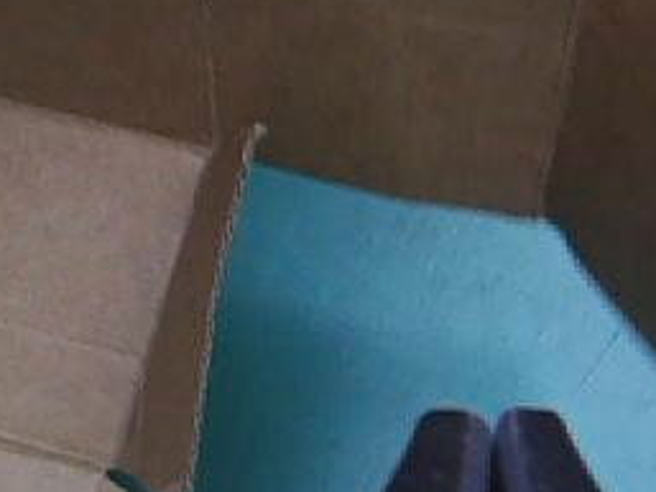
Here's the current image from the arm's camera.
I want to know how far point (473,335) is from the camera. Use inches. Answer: Around 16.2 in
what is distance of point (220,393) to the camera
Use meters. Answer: Around 0.407 m
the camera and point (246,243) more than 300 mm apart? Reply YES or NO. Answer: YES
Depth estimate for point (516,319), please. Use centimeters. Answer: Around 41.4 cm
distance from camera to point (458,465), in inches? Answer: Around 4.1 in
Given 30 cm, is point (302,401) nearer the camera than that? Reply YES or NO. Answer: NO
